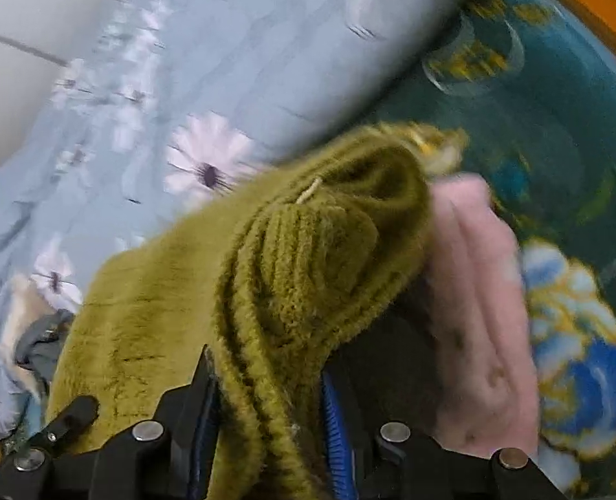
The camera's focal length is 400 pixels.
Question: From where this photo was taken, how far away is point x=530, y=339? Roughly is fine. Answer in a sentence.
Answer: Relative to the camera, point x=530, y=339 sits at a depth of 0.26 m.

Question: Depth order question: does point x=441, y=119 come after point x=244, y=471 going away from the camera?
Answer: yes

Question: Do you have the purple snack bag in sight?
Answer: no

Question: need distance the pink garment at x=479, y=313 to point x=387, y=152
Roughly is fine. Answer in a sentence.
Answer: The distance from the pink garment at x=479, y=313 to point x=387, y=152 is 0.15 m.

